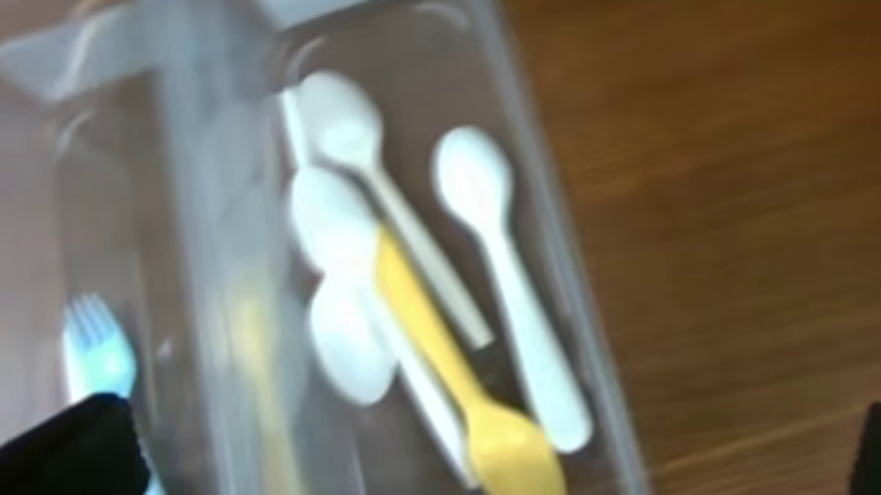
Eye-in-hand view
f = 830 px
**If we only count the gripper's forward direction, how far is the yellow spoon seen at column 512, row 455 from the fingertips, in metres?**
approx. 0.189 m

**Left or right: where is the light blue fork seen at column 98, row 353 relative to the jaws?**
left

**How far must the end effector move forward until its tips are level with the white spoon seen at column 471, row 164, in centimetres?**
approx. 28.3 cm

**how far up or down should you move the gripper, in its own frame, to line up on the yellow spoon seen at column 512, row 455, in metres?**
0.196 m down

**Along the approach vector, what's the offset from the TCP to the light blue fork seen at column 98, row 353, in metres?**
approx. 0.244 m

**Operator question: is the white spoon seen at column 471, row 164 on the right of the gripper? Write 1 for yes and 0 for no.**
0

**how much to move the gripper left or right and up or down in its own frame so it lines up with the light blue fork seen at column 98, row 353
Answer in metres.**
0.193 m to the left / 0.189 m down

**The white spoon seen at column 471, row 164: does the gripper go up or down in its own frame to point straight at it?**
down

